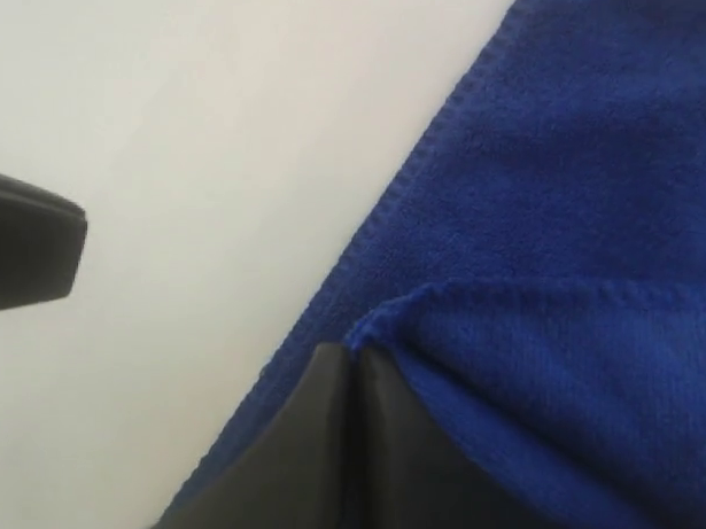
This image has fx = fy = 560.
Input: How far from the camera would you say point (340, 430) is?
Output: 3.5 inches
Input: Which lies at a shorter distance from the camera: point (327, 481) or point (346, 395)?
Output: point (327, 481)
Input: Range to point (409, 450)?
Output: 3.1 inches
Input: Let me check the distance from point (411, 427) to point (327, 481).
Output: 0.7 inches
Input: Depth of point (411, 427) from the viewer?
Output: 3.4 inches
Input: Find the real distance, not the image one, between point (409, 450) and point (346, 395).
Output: 0.8 inches
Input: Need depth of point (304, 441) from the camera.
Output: 3.2 inches
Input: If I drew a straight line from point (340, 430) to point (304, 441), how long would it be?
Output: 0.4 inches
